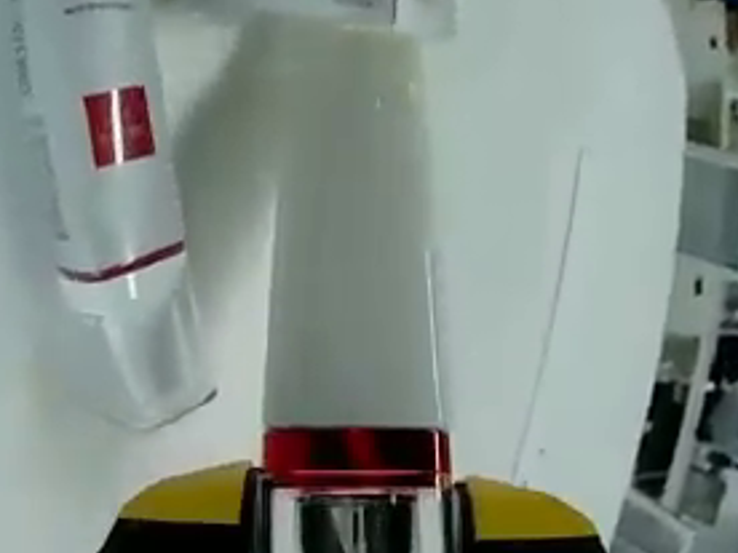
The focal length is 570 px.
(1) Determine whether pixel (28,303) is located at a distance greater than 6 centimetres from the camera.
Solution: yes
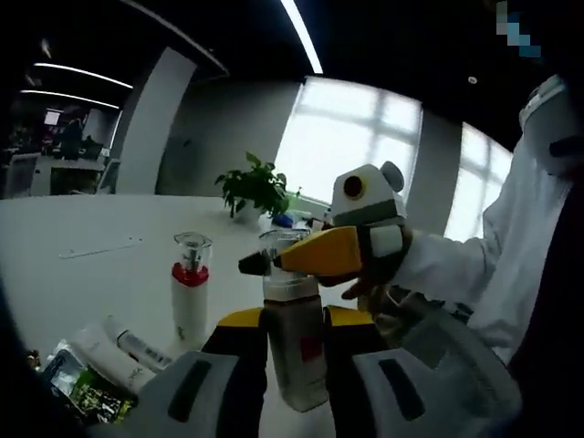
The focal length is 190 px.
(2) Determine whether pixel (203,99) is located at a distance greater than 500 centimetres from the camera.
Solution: no
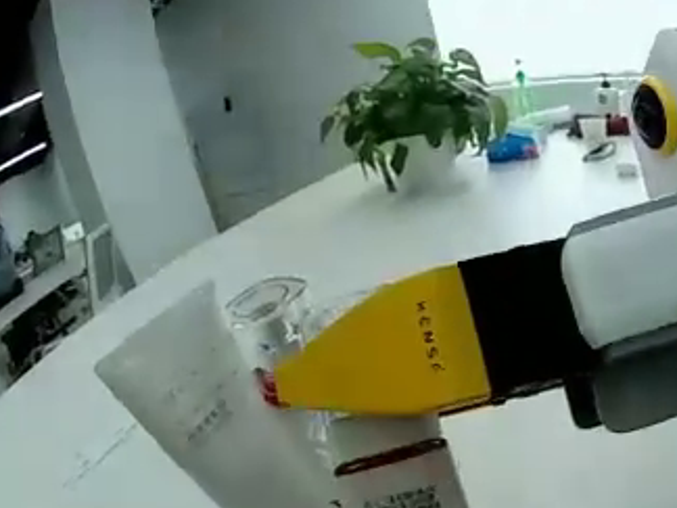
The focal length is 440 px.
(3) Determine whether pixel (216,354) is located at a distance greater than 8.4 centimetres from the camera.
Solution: yes
